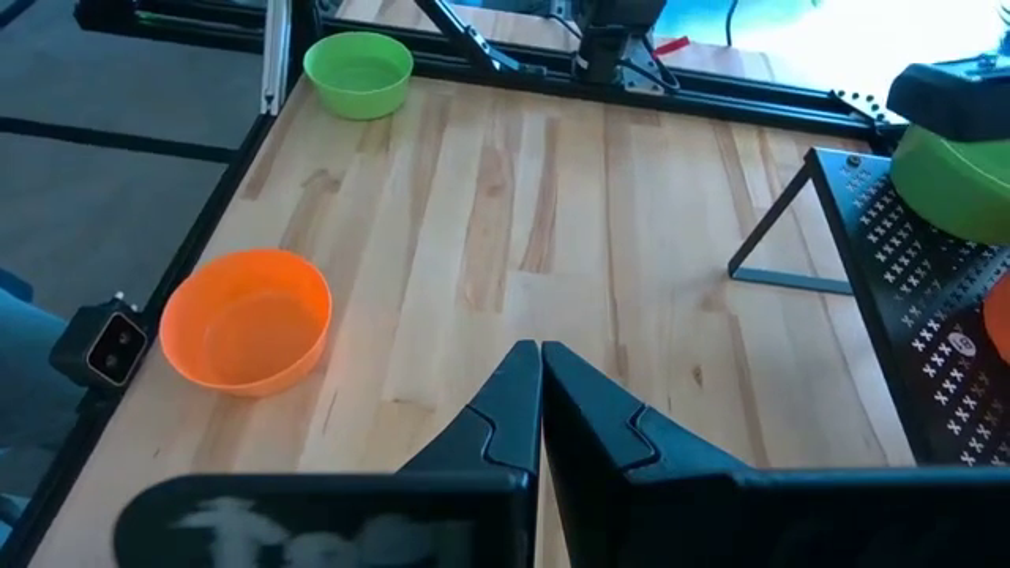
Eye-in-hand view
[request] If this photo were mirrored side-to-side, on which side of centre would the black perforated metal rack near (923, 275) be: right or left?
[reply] left
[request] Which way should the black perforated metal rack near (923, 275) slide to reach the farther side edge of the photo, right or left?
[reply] left
